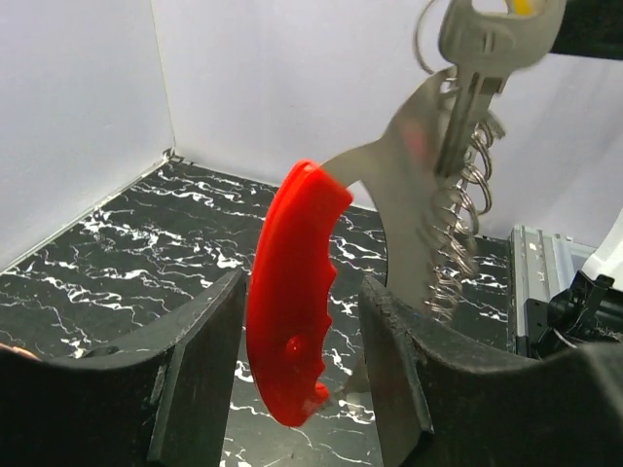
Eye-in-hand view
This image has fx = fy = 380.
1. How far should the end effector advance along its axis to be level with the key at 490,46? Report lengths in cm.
1.2 centimetres
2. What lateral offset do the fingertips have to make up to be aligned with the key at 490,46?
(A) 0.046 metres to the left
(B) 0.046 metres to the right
(B) 0.046 metres to the right
